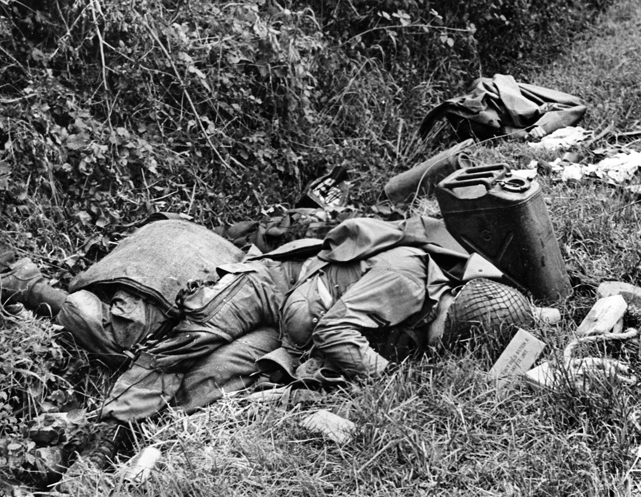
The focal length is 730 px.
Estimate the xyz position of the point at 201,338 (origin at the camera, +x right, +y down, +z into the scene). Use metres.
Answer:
(-0.62, 0.47, 3.82)

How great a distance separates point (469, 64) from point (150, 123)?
11.4ft

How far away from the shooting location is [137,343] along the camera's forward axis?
157 inches

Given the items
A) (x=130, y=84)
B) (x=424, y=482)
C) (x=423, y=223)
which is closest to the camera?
(x=424, y=482)

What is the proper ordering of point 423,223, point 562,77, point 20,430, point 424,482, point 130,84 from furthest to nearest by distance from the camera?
point 562,77 > point 130,84 > point 423,223 > point 20,430 > point 424,482

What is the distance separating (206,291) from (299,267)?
2.09 feet

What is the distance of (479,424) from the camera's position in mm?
3164

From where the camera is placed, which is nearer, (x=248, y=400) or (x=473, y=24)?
(x=248, y=400)

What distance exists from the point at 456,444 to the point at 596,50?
236 inches

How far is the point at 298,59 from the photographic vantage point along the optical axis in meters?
5.64

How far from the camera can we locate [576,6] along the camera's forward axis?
860 centimetres

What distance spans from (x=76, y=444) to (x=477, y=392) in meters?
1.96

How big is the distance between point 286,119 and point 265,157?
0.45 m

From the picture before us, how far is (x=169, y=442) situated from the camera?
3408 millimetres

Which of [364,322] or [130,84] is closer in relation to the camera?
[364,322]

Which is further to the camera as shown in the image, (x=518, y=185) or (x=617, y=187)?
(x=617, y=187)

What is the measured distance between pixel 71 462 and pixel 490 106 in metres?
4.19

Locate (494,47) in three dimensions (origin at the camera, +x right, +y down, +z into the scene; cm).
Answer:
(181, -208, 758)

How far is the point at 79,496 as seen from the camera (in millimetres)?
3154

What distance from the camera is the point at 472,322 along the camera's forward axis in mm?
3611

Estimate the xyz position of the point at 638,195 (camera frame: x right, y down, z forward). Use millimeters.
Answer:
(1955, -327, 4492)

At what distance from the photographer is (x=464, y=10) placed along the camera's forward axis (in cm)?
719

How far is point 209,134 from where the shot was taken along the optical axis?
5.36 meters
